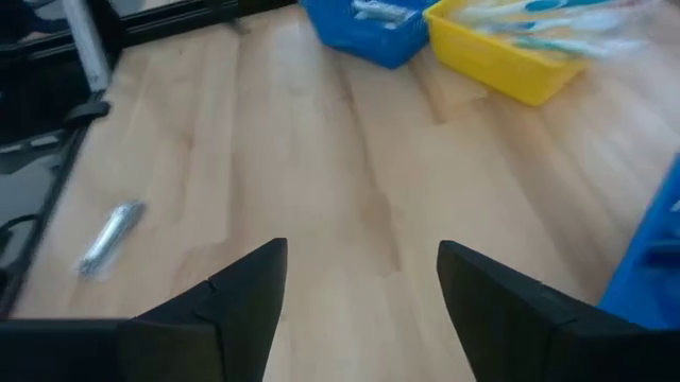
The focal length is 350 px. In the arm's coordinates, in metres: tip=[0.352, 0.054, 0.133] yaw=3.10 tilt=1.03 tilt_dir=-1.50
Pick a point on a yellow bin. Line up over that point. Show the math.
Yellow bin: pixel (513, 69)
Spot straight below the gripper: (394, 357)
Error right in the picture: about 0.132 m
Error up in the picture: about 0.227 m
Picture right, in the arm's axes = (cos(yaw), sin(yaw)) = (cos(3.10), sin(3.10)) = (-0.999, 0.042)
Picture up, in the arm's axes = (-sin(yaw), cos(yaw)) = (-0.042, -0.999)
Move = error right * picture right + error up * picture up = 0.132 * (-0.999, 0.042) + 0.227 * (-0.042, -0.999) = (-0.141, -0.221) m
Goal = tip + move = (0.352, 0.054) + (-0.141, -0.221) = (0.211, -0.167) m
Length of the move = sqrt((-0.141)^2 + (-0.221)^2) = 0.262 m
Lined up to begin with (within 0.02 m)? 0.262 >= 0.02, so no
